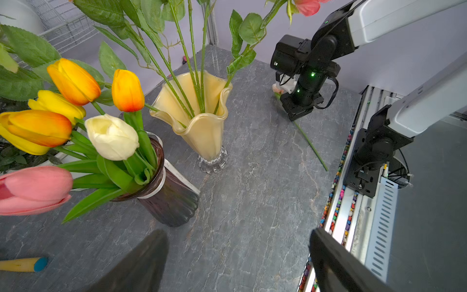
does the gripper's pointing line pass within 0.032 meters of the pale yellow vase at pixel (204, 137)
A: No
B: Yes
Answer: A
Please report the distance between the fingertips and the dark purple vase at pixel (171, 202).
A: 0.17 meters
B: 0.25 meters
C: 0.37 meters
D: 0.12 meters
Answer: B
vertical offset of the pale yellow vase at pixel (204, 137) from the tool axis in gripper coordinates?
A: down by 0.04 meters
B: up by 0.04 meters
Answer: A
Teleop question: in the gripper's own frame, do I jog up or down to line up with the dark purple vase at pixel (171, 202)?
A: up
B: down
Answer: B
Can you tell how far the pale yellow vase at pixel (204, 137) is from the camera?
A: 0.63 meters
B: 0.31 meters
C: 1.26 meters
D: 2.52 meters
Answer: B
